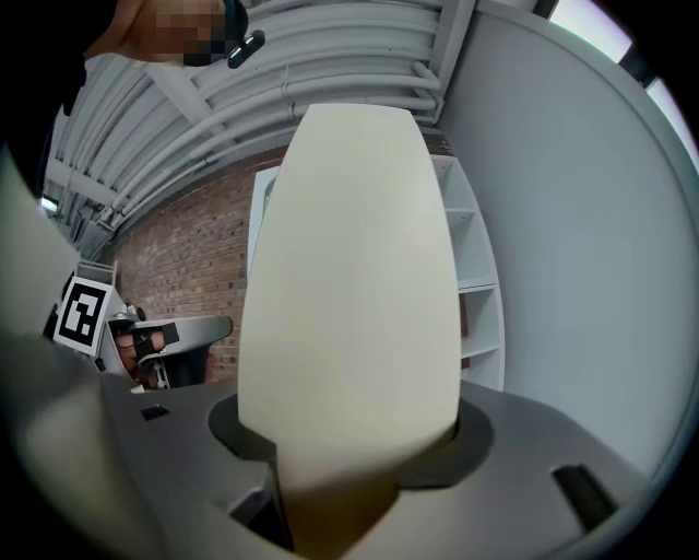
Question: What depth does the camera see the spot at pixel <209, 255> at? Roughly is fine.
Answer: 98 cm

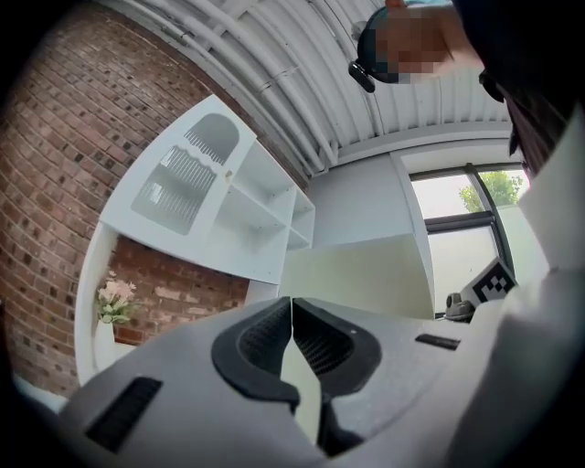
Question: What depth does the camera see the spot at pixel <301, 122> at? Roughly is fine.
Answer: 124 cm

